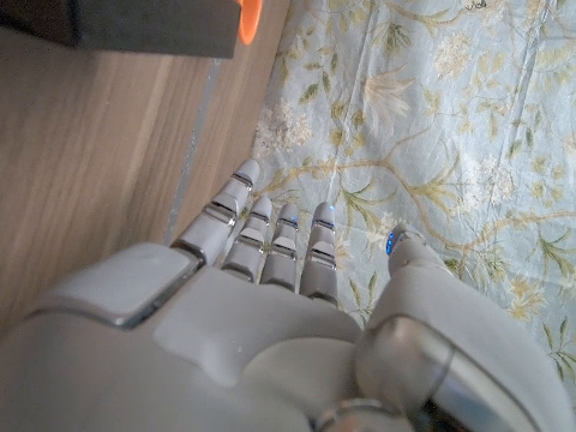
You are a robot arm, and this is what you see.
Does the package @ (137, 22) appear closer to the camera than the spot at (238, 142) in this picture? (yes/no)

Yes

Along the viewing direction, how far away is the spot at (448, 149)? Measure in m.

I'd say 0.513 m.

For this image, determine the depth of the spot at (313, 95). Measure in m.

About 0.527 m from the camera.

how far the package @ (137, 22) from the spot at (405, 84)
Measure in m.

About 0.547 m, straight-line.

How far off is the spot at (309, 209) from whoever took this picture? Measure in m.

Roughly 0.528 m.

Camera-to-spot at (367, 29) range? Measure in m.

The depth is 0.512 m.

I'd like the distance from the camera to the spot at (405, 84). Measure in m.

Around 0.506 m.

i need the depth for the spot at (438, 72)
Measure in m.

The depth is 0.506 m.

